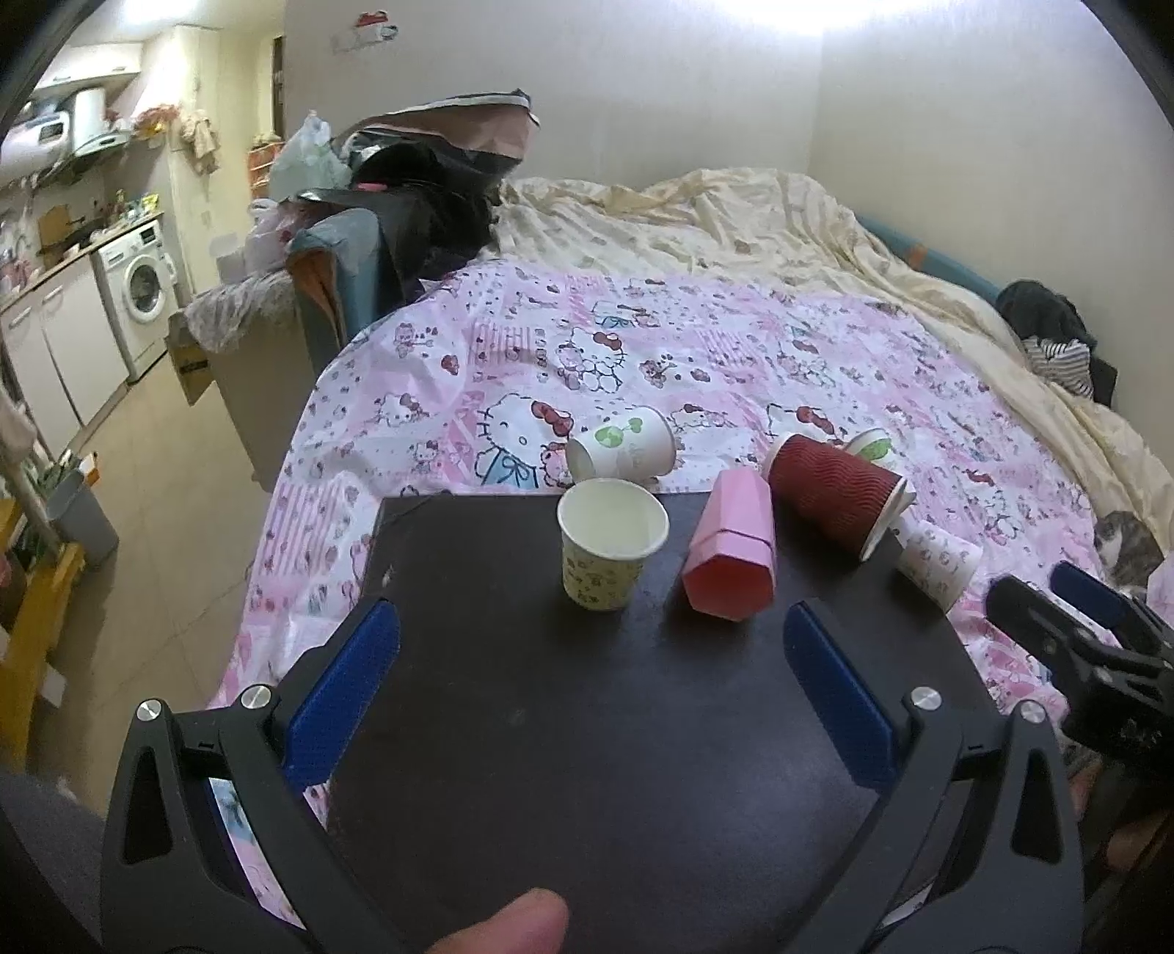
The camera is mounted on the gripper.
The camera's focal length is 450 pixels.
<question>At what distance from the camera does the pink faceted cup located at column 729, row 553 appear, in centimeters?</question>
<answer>Approximately 28.0cm</answer>
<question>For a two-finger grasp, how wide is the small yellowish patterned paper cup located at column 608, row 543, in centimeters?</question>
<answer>Approximately 6.2cm</answer>
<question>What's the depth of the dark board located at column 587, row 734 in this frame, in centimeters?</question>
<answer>Approximately 24.0cm</answer>
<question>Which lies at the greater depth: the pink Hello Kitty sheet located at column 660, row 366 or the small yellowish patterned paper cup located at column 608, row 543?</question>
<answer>The pink Hello Kitty sheet</answer>
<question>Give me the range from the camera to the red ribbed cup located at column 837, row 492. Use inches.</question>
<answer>Approximately 13.8in</answer>
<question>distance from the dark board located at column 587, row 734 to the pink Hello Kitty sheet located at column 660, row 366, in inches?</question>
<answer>Approximately 18.5in</answer>
